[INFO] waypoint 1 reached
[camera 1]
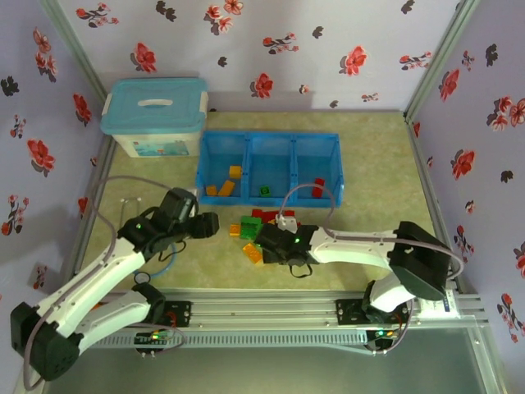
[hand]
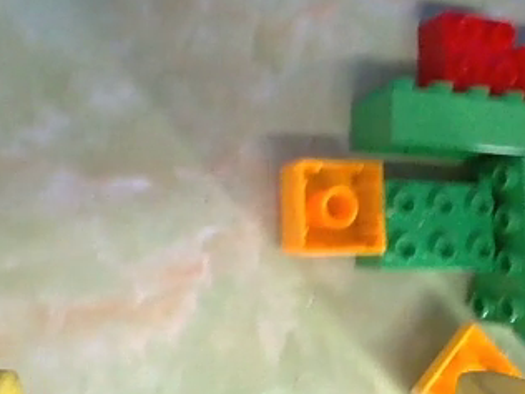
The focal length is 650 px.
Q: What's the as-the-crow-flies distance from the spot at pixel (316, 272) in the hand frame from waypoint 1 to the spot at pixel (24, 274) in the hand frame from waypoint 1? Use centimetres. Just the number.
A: 10.4
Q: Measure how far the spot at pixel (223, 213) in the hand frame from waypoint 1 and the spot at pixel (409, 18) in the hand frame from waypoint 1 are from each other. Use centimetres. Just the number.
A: 11.3
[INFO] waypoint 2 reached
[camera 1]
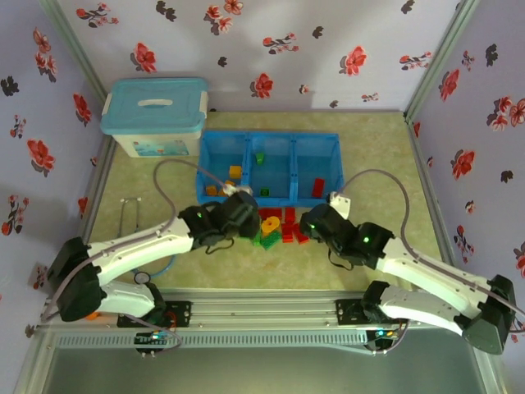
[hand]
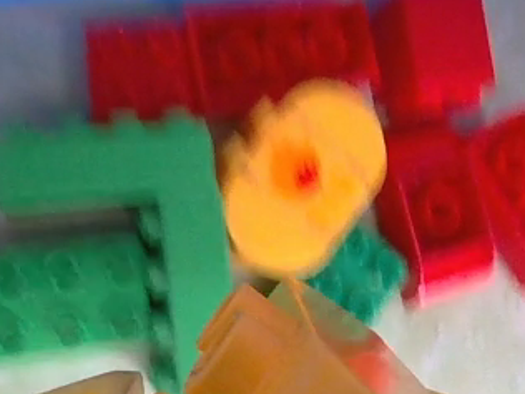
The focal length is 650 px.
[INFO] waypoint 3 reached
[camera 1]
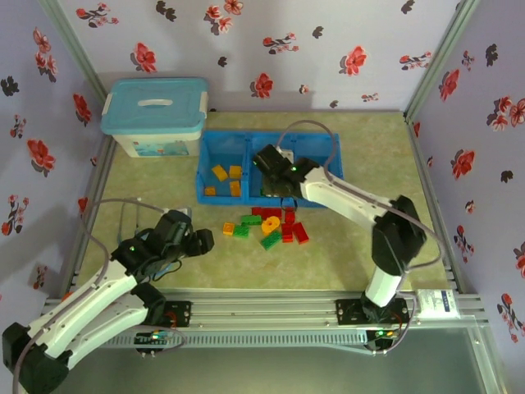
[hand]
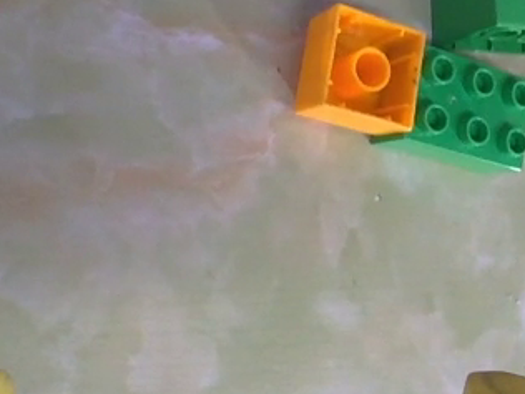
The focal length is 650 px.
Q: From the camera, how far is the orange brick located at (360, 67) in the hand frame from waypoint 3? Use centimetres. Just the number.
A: 20.3
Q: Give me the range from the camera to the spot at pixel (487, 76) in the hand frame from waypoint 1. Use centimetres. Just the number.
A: 25.1
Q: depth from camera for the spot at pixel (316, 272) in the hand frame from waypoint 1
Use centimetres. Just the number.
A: 24.7
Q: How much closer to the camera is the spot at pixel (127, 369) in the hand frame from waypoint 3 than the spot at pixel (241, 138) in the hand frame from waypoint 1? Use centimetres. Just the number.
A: 5.3
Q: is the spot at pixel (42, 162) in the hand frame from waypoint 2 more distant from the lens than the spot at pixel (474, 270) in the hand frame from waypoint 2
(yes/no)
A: No.
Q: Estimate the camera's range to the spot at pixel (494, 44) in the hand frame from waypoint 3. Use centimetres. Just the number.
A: 22.8
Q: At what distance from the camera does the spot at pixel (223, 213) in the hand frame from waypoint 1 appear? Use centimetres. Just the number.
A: 23.6
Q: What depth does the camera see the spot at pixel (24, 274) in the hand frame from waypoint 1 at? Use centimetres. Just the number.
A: 21.2
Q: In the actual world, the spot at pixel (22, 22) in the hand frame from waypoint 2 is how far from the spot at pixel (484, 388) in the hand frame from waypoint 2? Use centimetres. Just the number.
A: 21.5
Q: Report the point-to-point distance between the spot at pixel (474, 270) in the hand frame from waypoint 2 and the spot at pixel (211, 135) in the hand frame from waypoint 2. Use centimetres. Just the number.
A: 10.4
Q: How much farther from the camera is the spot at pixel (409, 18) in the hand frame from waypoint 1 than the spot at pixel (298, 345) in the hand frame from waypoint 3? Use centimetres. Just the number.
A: 5.9
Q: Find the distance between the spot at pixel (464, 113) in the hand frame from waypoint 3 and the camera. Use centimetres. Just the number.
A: 21.2
